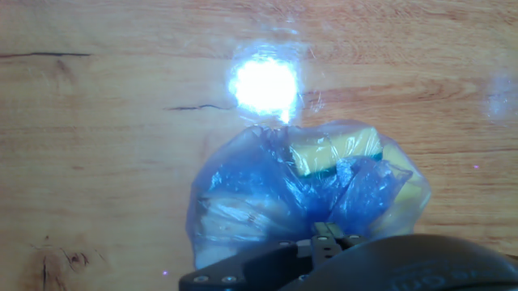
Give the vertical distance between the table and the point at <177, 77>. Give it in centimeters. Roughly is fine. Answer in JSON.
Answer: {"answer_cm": 0}
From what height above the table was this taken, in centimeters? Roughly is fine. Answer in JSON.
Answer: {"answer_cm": 41}
